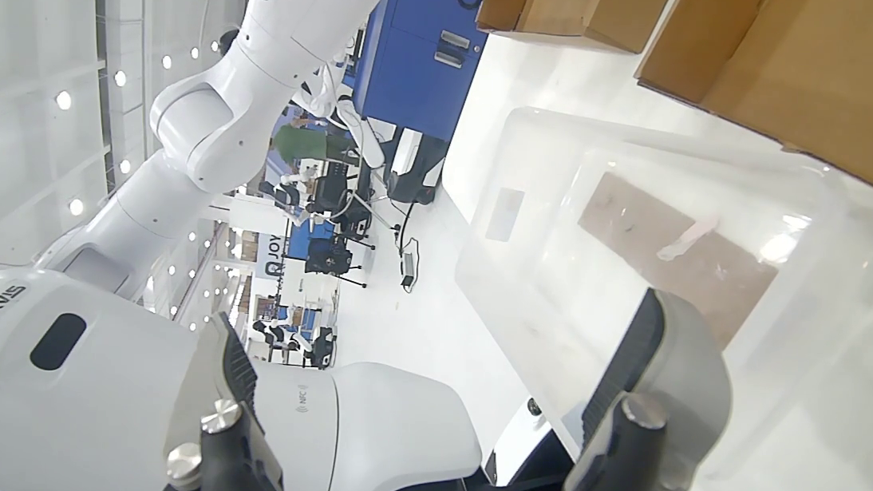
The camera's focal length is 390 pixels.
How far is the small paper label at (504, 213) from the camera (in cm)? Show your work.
Real size ≈ 5.7 cm
Edges: (496, 239), (513, 189)
Size in the image = √((513 - 496)² + (239 - 189)²) = 53 px
Depth = focal length × real size / size in the image = 390 × 5.7 / 53 = 41.9 cm
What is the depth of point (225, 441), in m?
0.079
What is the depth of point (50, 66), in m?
3.294
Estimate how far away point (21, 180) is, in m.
3.288
